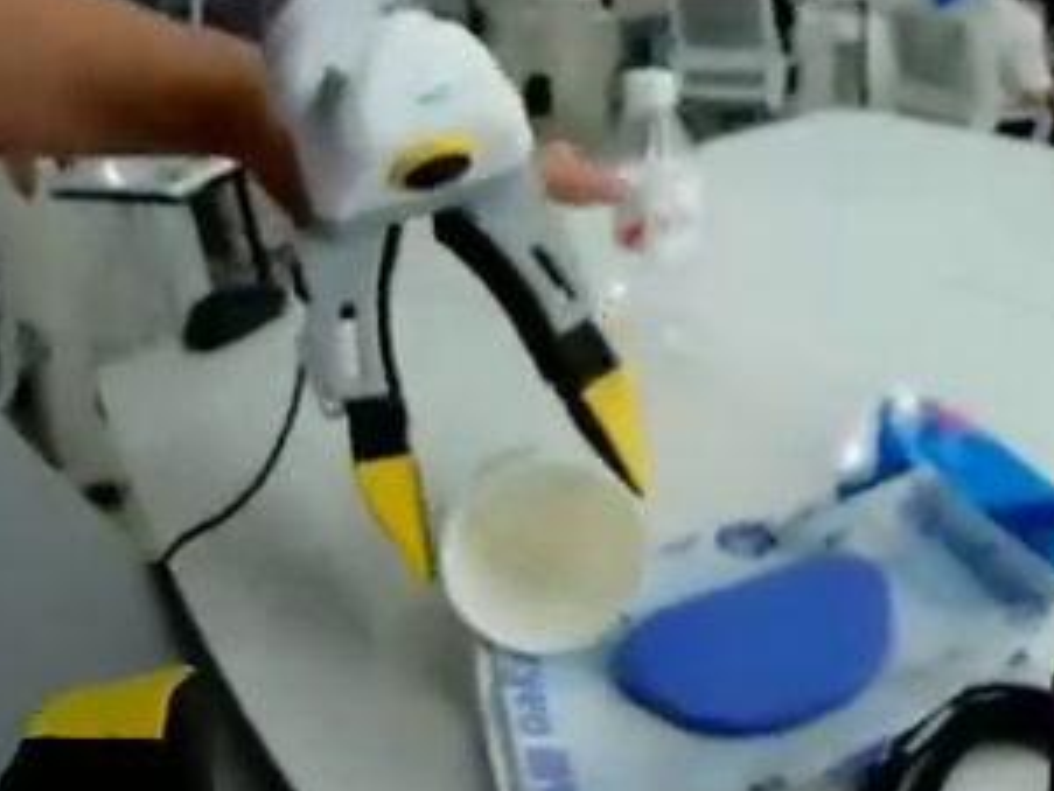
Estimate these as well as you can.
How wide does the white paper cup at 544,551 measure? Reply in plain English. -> Approximately 70 millimetres.
